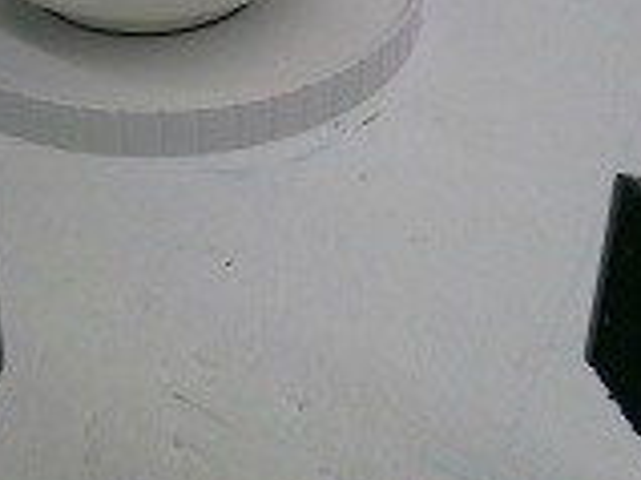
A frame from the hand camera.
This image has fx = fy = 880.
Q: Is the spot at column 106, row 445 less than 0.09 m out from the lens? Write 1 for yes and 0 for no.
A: 0
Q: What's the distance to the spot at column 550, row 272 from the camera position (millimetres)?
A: ~214 mm
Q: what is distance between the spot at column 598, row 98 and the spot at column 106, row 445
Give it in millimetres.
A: ~174 mm
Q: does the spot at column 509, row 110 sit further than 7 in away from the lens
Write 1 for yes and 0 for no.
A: 1
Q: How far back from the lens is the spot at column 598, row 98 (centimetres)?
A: ~26.4 cm
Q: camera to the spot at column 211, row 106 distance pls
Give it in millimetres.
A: ~228 mm
